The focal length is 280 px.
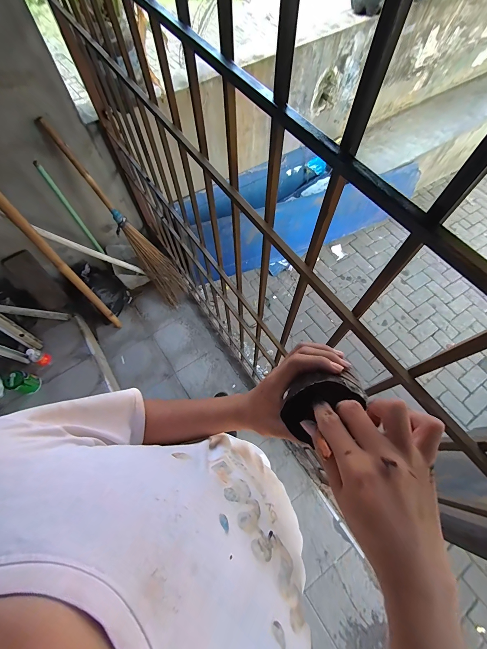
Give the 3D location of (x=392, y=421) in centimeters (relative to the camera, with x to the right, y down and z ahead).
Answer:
(12.8, 8.3, 23.7)

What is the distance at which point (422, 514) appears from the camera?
222mm

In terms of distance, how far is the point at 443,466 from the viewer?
0.975 m

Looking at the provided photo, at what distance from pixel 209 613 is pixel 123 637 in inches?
2.50

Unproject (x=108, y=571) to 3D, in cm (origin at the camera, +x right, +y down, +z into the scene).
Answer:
(-9.0, 16.4, 18.4)

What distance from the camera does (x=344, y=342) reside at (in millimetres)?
1793

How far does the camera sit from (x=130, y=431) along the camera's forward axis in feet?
1.400

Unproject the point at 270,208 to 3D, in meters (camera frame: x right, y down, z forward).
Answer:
(0.047, -0.200, 0.480)

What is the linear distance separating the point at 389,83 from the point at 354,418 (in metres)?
2.611

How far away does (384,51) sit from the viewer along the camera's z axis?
21.7 centimetres

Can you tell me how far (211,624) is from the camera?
0.641 feet

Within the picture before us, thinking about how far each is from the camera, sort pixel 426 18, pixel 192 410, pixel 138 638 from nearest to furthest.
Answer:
1. pixel 138 638
2. pixel 192 410
3. pixel 426 18

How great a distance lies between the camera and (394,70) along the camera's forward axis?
72.87 inches

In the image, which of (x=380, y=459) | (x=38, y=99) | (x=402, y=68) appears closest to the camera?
(x=380, y=459)

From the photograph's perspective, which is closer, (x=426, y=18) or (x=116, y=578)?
(x=116, y=578)

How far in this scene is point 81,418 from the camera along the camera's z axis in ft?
1.080

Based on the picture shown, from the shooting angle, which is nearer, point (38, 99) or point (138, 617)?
point (138, 617)

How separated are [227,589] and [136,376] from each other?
1.457 meters

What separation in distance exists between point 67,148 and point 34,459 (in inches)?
52.99

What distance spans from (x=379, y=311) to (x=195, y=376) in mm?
1358

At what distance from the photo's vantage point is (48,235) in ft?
3.876

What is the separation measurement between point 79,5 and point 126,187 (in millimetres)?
783

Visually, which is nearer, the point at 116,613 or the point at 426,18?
the point at 116,613
